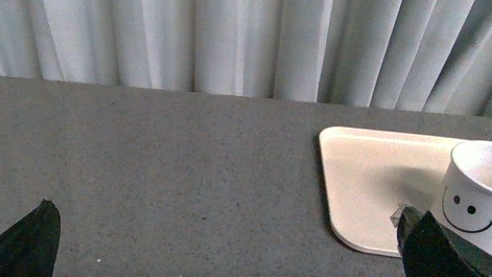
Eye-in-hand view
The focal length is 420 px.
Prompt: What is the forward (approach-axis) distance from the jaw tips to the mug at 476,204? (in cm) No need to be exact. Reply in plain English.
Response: Projected onto the approach axis, the distance from the fingertips to the mug at 476,204 comes to 20 cm.

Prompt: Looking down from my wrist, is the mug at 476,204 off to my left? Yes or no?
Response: No

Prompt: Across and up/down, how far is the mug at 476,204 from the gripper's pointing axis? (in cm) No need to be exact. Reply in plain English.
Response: In the gripper's frame, pointing the fingers straight at the mug at 476,204 calls for a shift of 25 cm to the right and 17 cm down.

